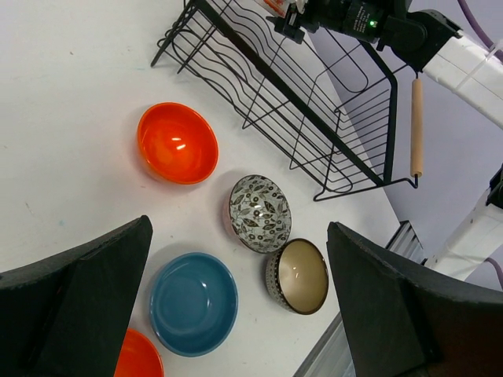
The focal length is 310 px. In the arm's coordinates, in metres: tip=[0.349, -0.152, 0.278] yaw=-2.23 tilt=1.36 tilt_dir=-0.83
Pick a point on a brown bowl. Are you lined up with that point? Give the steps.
Brown bowl: pixel (295, 271)
Where the gripper would land, going straight down: (101, 280)
Error right in the image ≈ 0.294 m
Error up in the image ≈ 0.040 m
Image right, in the arm's axes = (cos(yaw), sin(yaw)) = (cos(-2.23), sin(-2.23)) = (-0.612, -0.790)
Image up, in the arm's axes = (-sin(yaw), cos(yaw)) = (0.790, -0.612)
Move = error right · image right + error up · image up = 0.294 · (-0.612, -0.790) + 0.040 · (0.790, -0.612) = (-0.148, -0.257) m
Target = tip + move = (0.349, -0.152) + (-0.148, -0.257) = (0.201, -0.409) m
Distance to move = √((-0.148)² + (-0.257)²) = 0.297 m
Lined up (within 0.02 m)? 0.297 ≥ 0.02, so no
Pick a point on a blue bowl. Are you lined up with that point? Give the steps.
Blue bowl: pixel (194, 292)
Where the gripper would land, going straight down: (101, 280)
Error right in the image ≈ 0.114 m
Error up in the image ≈ -0.005 m
Image right, in the arm's axes = (cos(yaw), sin(yaw)) = (cos(-2.23), sin(-2.23)) = (-0.612, -0.790)
Image up, in the arm's axes = (-sin(yaw), cos(yaw)) = (0.790, -0.612)
Move = error right · image right + error up · image up = 0.114 · (-0.612, -0.790) + (-0.005) · (0.790, -0.612) = (-0.074, -0.087) m
Target = tip + move = (0.349, -0.152) + (-0.074, -0.087) = (0.275, -0.239) m
Distance to move = √((-0.074)² + (-0.087)²) = 0.114 m
Lined up (within 0.02 m)? 0.114 ≥ 0.02, so no
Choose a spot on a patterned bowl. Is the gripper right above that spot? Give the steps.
Patterned bowl: pixel (259, 208)
Where the gripper would land, going straight down: (101, 280)
Error right in the image ≈ 0.214 m
Error up in the image ≈ 0.132 m
Image right, in the arm's axes = (cos(yaw), sin(yaw)) = (cos(-2.23), sin(-2.23)) = (-0.612, -0.790)
Image up, in the arm's axes = (-sin(yaw), cos(yaw)) = (0.790, -0.612)
Move = error right · image right + error up · image up = 0.214 · (-0.612, -0.790) + 0.132 · (0.790, -0.612) = (-0.027, -0.250) m
Target = tip + move = (0.349, -0.152) + (-0.027, -0.250) = (0.322, -0.402) m
Distance to move = √((-0.027)² + (-0.250)²) = 0.251 m
Lined up (within 0.02 m)? 0.251 ≥ 0.02, so no
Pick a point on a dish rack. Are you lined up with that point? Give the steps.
Dish rack: pixel (350, 156)
Where the gripper would land, going straight down: (101, 280)
Error right in the image ≈ 0.287 m
Error up in the image ≈ 0.196 m
Image right, in the arm's axes = (cos(yaw), sin(yaw)) = (cos(-2.23), sin(-2.23)) = (-0.612, -0.790)
Image up, in the arm's axes = (-sin(yaw), cos(yaw)) = (0.790, -0.612)
Move = error right · image right + error up · image up = 0.287 · (-0.612, -0.790) + 0.196 · (0.790, -0.612) = (-0.021, -0.347) m
Target = tip + move = (0.349, -0.152) + (-0.021, -0.347) = (0.328, -0.499) m
Distance to move = √((-0.021)² + (-0.347)²) = 0.348 m
Lined up (within 0.02 m)? 0.348 ≥ 0.02, so no
